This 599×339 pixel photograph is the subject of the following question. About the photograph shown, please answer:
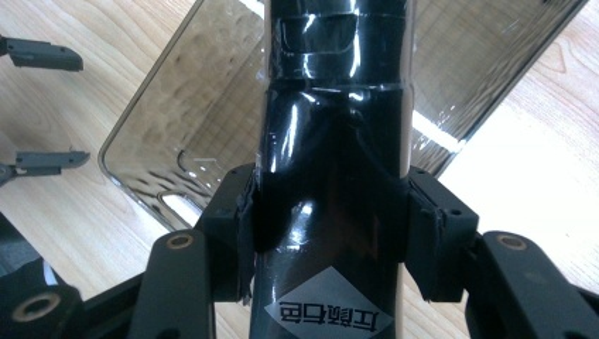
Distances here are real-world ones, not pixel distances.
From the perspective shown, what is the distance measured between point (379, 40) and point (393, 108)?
0.016 metres

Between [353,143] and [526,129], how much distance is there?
188 mm

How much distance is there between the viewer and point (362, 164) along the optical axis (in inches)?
2.90

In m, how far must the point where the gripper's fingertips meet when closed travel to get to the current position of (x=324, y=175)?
0.039

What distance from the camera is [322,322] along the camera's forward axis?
0.079 m

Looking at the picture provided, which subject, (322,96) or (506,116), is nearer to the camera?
(322,96)

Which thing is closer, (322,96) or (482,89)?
(322,96)

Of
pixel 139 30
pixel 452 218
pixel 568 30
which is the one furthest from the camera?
pixel 139 30

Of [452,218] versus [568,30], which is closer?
[452,218]

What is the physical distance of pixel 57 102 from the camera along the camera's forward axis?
0.278m

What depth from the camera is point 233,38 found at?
0.214 metres

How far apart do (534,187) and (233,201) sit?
0.211 m

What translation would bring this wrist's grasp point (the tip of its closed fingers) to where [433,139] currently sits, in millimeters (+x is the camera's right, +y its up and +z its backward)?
(84, 27, -100)

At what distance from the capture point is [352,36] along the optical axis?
0.069 meters

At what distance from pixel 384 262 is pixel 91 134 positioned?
0.288 m

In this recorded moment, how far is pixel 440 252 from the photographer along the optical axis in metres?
0.071

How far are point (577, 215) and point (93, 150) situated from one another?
372 mm

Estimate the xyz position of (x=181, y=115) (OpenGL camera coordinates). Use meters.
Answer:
(-0.084, 0.039, -0.220)

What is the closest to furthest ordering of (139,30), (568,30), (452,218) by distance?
(452,218)
(568,30)
(139,30)

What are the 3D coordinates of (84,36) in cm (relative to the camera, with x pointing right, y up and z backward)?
(-19.0, 11.8, -26.9)

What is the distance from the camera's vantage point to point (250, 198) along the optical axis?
0.081 m

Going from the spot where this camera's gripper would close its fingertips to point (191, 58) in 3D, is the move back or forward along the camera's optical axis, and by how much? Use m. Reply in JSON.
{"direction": "forward", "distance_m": 0.077}

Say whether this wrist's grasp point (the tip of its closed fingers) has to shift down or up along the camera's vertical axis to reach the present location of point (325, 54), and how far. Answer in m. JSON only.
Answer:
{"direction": "up", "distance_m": 0.033}

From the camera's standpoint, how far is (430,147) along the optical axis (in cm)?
21.2

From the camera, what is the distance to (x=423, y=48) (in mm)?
211

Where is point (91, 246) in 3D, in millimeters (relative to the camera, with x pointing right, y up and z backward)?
(-187, -70, -274)

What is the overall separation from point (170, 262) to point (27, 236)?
1.072 feet
